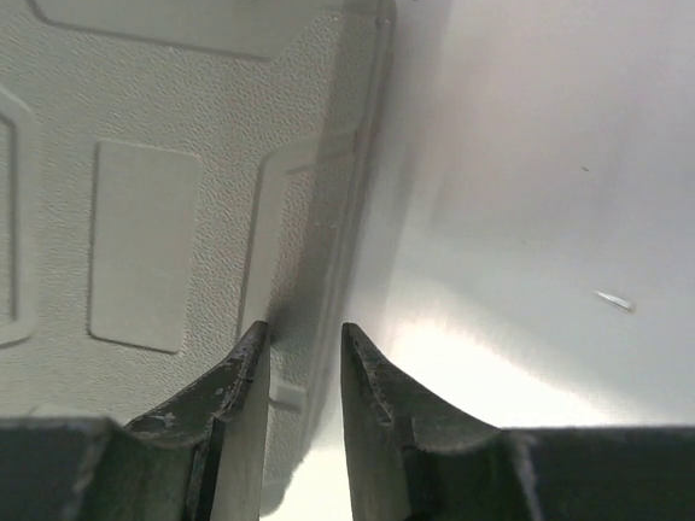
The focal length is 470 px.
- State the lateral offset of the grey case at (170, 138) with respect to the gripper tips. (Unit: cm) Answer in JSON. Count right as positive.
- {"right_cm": -4.3}
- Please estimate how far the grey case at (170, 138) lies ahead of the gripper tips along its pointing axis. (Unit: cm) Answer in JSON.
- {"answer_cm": 4.7}
